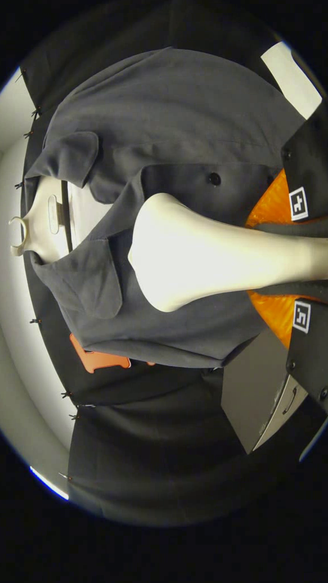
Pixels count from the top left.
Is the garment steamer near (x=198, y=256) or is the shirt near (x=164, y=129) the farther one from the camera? shirt
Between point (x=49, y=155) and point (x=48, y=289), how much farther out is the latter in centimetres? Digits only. 65.1
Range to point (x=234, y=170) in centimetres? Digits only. 13.4
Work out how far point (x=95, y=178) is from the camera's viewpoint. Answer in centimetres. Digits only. 15.3
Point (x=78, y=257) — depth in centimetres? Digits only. 17.3
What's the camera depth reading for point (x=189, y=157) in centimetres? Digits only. 14.4
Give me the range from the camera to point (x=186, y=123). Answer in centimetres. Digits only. 12.8
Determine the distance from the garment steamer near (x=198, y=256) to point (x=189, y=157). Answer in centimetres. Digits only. 12.1
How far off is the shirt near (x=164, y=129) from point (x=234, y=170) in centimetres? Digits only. 9.7
